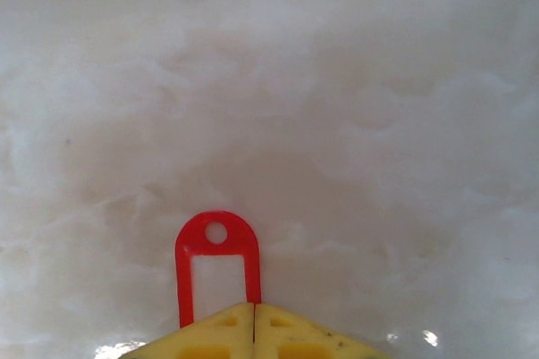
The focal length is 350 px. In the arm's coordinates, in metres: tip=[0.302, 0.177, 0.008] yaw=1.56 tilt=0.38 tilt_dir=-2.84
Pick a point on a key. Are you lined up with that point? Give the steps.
Key: pixel (217, 266)
Spot straight below the gripper: (256, 318)
Offset right in the image ≈ -0.011 m
Offset up in the image ≈ 0.015 m
Image right, in the arm's axes = (cos(yaw), sin(yaw)) = (cos(1.56), sin(1.56)) = (0.011, 1.000)
Image up, in the arm's axes = (-sin(yaw), cos(yaw)) = (-1.000, 0.011)
Move = offset right × image right + offset up × image up = -0.011 × (0.011, 1.000) + 0.015 × (-1.000, 0.011) = (-0.015, -0.011) m
Goal = tip + move = (0.302, 0.177) + (-0.015, -0.011) = (0.287, 0.166) m
Length of the move = √((-0.015)² + (-0.011)²) = 0.019 m
Lined up (within 0.02 m)? 0.019 < 0.02, so yes
